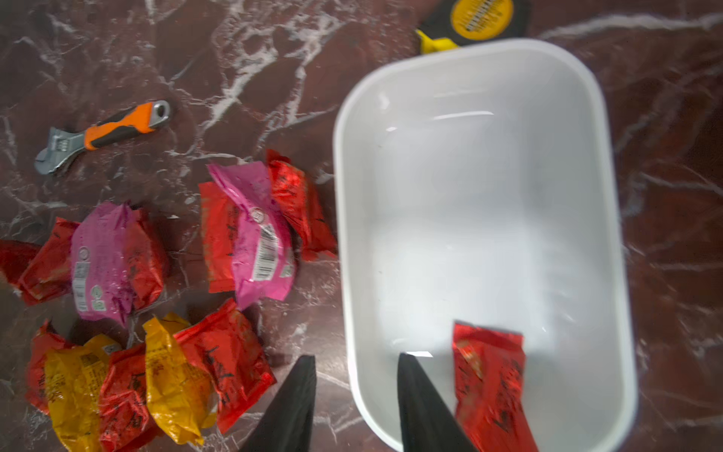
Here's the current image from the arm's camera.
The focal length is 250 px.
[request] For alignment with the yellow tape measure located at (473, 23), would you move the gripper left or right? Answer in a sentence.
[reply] The yellow tape measure located at (473, 23) lies to the gripper's right.
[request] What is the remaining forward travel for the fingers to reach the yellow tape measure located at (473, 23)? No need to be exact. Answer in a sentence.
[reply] Counting only the direction the gripper points, the yellow tape measure located at (473, 23) is ahead of the jaw tips by 18 cm.
